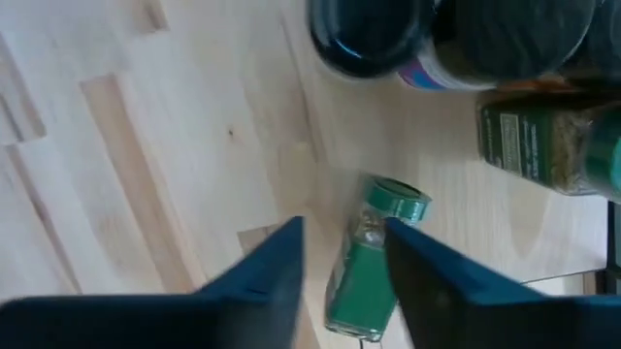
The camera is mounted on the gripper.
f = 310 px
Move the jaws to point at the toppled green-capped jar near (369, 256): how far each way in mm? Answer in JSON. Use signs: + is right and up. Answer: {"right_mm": 24, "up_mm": -63}
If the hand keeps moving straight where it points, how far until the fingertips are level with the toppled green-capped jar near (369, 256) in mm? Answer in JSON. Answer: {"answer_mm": 72}
